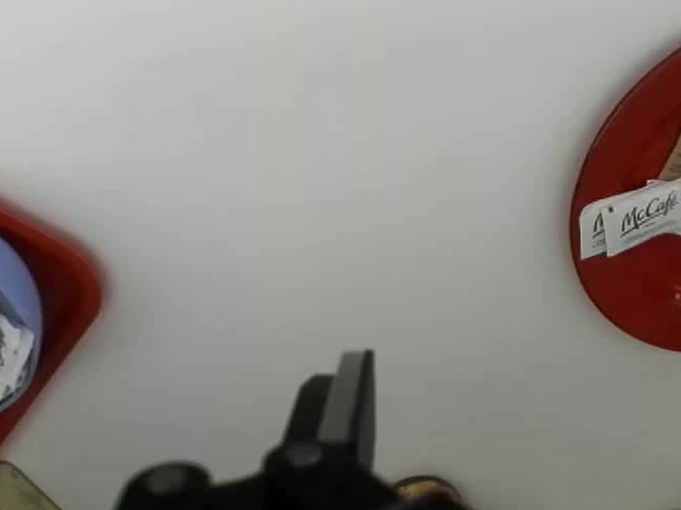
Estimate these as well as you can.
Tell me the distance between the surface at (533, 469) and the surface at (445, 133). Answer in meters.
0.325 m.
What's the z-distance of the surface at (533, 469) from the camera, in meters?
0.639 m.
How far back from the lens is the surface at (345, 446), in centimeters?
12.1 cm.
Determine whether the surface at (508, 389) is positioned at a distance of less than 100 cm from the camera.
Yes.
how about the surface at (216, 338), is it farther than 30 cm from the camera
Yes.
